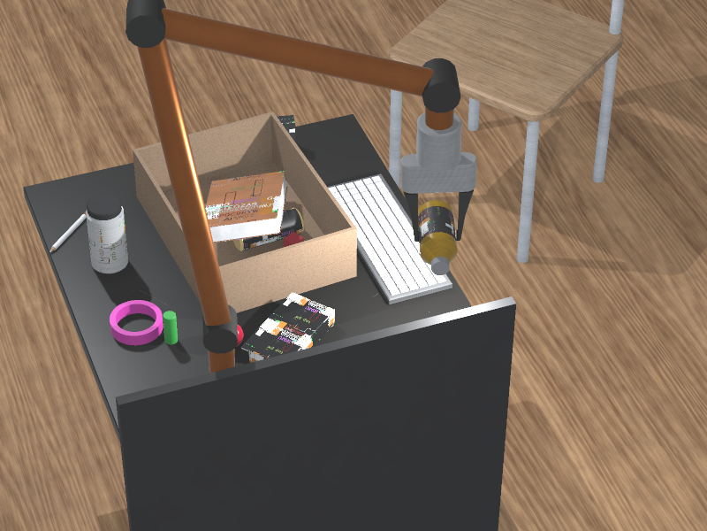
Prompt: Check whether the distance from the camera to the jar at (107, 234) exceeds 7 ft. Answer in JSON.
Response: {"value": true}

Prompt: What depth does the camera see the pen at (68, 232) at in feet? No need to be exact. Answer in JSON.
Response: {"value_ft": 13}

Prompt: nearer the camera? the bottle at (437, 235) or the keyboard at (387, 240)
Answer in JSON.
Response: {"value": "bottle"}

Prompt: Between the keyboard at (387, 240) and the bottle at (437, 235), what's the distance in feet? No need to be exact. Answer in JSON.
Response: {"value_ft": 2}

